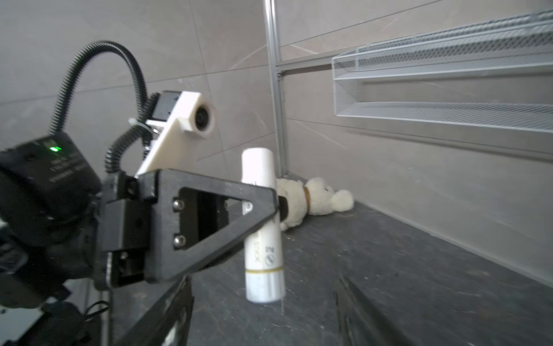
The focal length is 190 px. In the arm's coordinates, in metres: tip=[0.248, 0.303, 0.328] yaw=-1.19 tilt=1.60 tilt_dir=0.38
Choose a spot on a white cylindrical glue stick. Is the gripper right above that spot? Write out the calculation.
White cylindrical glue stick: at (265, 290)
Going straight down, the gripper lands: below the image
Error right in the image ≈ 0.000 m
Error up in the image ≈ 0.011 m
Image right, in the arm's axes = (cos(yaw), sin(yaw)) = (cos(-1.19), sin(-1.19)) = (0.372, -0.928)
Image up, in the arm's axes = (-sin(yaw), cos(yaw)) = (0.928, 0.372)
Move = error right * image right + error up * image up = 0.000 * (0.372, -0.928) + 0.011 * (0.928, 0.372) = (0.010, 0.004) m
New position = tip + move = (0.248, 0.303) + (0.010, 0.004) = (0.258, 0.307) m
Distance to move = sqrt(0.010^2 + 0.004^2) = 0.011 m
Lined up (within 0.02 m)? 0.011 < 0.02, so yes
